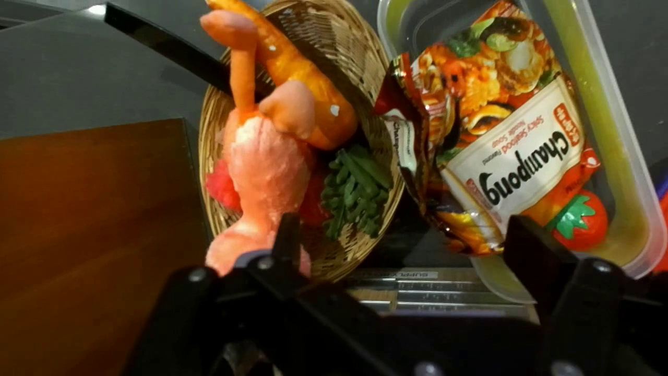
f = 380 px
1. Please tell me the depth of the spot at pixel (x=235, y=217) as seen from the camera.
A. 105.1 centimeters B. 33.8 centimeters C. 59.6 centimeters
B
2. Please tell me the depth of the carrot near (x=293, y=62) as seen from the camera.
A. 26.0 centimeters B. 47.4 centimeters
A
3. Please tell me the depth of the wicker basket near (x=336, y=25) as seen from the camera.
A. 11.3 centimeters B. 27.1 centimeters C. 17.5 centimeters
B
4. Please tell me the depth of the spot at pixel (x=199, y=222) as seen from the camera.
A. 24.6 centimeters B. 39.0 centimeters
B
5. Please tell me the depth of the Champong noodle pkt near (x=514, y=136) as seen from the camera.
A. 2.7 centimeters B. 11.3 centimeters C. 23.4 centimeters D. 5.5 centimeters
C
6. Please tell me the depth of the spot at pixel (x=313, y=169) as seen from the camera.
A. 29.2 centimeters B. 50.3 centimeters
A
